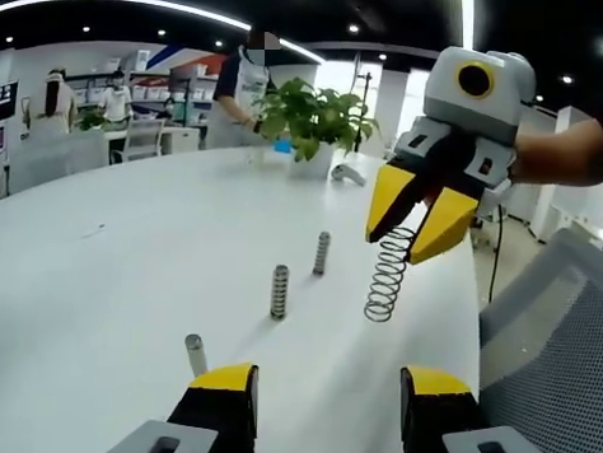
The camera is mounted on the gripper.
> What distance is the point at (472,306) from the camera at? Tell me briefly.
About 30.0 centimetres from the camera.
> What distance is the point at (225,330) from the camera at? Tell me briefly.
About 23.2 centimetres from the camera.
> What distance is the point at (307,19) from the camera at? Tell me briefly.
About 389.9 centimetres from the camera.
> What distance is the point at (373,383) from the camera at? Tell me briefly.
About 18.8 centimetres from the camera.
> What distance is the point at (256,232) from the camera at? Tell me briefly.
About 44.3 centimetres from the camera.
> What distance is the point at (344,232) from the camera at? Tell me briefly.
About 48.8 centimetres from the camera.
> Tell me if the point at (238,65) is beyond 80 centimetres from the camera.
Yep.
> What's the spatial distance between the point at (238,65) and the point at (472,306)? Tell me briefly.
Close to 150.5 centimetres.
